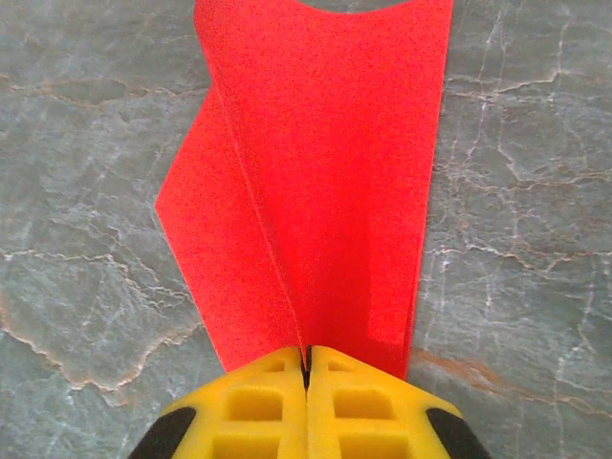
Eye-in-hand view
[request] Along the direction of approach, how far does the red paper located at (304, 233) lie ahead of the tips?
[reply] about 34 mm
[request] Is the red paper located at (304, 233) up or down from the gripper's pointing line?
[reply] up
